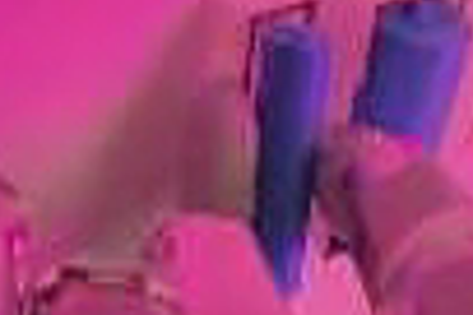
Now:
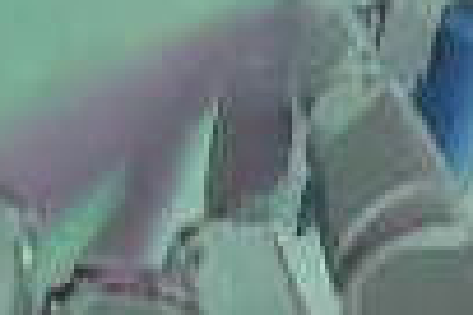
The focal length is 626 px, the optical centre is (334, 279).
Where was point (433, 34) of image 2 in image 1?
[368, 38]
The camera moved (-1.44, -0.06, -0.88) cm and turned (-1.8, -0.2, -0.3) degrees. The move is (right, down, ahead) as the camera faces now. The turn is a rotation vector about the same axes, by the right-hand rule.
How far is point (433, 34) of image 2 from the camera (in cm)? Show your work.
In image 1: (368, 38)
Lens distortion: too large to triangulate
Estimated depth ≈ 15.4 cm
